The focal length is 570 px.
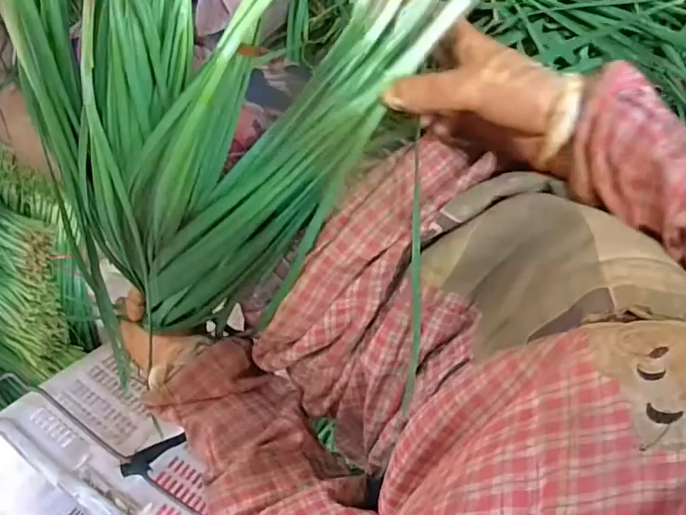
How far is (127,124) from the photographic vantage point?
0.296 m

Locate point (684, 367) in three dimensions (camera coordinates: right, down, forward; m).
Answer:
(0.129, 0.045, 0.187)

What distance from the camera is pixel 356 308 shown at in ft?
1.150

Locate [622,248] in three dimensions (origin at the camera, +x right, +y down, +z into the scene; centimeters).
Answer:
(14.1, -0.3, 26.4)

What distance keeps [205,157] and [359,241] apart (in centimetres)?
10.3

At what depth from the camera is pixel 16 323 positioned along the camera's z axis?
82.4 centimetres

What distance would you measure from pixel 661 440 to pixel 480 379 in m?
0.112

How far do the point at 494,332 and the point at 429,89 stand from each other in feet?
0.448

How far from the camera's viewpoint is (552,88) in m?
0.283

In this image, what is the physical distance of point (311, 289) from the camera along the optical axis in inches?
13.55

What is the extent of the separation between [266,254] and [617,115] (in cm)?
21.8

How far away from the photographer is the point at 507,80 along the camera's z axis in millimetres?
287

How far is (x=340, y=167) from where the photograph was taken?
32.1 cm

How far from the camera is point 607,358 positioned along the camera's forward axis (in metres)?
0.211

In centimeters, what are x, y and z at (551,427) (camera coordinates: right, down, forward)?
(7.7, 6.6, 19.9)

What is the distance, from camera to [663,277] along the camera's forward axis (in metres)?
0.254
